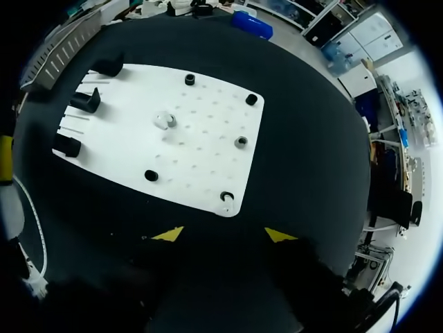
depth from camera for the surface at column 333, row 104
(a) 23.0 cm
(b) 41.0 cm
a
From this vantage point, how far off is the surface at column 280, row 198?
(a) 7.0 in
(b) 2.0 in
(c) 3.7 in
a
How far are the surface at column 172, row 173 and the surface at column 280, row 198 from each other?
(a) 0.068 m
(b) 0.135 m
b
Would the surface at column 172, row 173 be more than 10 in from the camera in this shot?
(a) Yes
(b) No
b
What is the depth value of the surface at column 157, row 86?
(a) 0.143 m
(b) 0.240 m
a
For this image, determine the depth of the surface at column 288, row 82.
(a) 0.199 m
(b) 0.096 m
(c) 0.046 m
a
